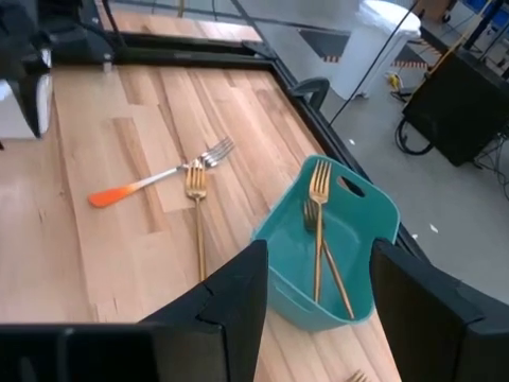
> If the teal bin @ x=360, y=208 were nudged toward the picture's centre line, which way would it travel, right or left?
Left
> To drag the teal bin @ x=360, y=208 toward the centre of the photo, which way should it be pulled, left or right?
Left
